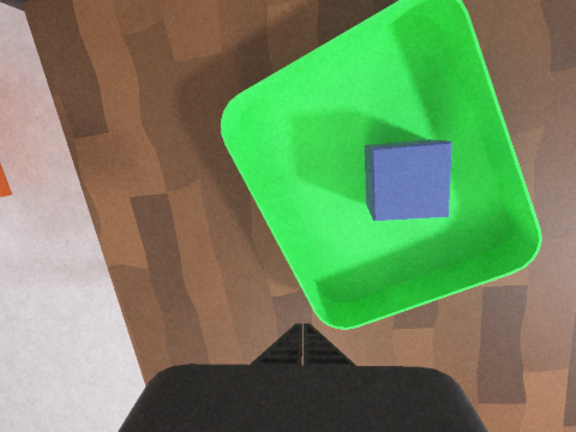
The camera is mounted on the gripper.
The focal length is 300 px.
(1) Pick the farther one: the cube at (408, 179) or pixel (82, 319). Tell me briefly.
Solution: Looks like pixel (82, 319).
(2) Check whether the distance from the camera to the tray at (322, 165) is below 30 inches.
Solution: yes
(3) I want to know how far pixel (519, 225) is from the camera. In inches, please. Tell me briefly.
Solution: Looks like 9.5 inches.
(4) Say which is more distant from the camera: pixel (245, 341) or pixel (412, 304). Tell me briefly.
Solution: That would be pixel (245, 341).
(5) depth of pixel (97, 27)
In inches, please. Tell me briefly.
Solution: Roughly 10.6 inches from the viewpoint.
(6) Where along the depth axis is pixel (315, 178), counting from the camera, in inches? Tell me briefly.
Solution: 10.7 inches from the camera.
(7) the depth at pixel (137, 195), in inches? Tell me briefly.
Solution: It's roughly 12.1 inches from the lens.
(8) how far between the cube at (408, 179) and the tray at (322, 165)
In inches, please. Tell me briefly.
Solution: 3.3 inches or so.
